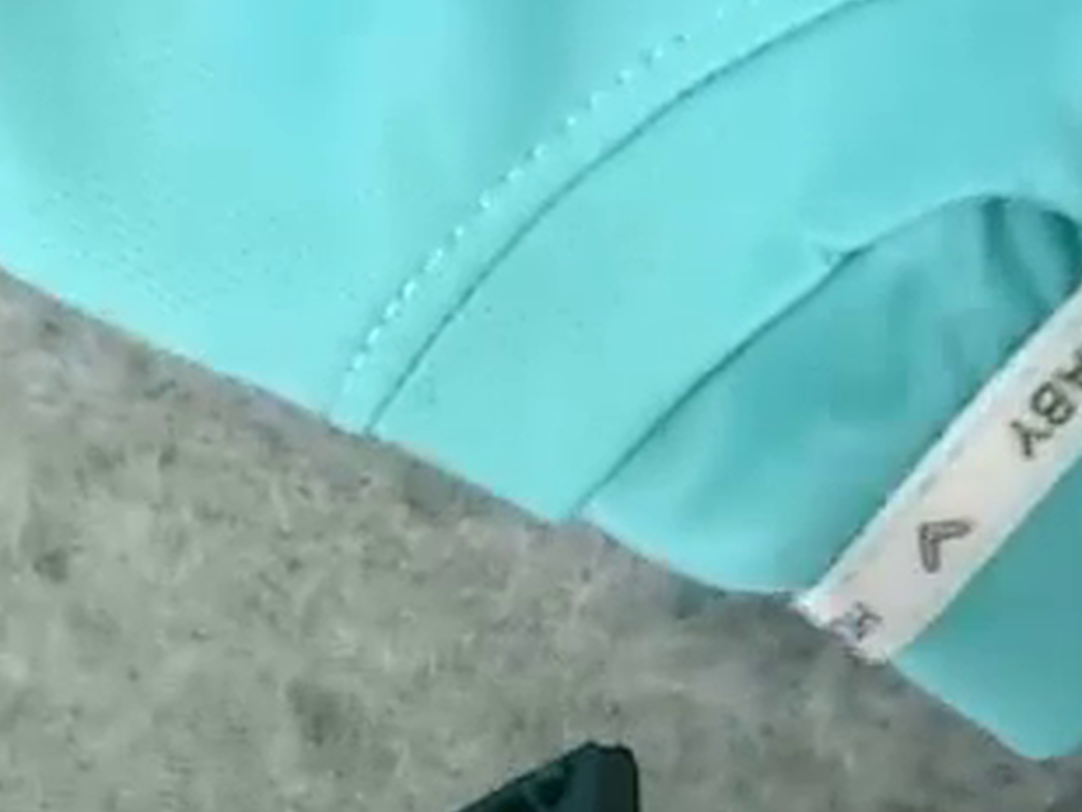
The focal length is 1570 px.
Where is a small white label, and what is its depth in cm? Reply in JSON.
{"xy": [1013, 453], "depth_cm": 14.1}
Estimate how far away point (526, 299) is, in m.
0.15
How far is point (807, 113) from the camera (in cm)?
13.8
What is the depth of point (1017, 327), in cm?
14.1
